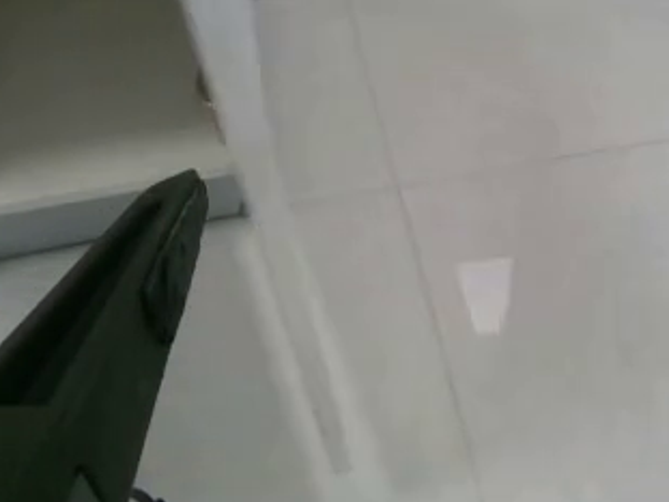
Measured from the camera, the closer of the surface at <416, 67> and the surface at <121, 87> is the surface at <121, 87>.
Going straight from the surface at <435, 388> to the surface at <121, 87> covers 48cm.
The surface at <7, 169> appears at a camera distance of 77cm.
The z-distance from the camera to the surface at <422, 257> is 80cm.
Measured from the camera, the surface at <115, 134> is 77cm away.
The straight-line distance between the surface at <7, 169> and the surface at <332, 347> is 38cm.
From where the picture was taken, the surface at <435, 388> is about 70cm away.
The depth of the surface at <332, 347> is 74cm.
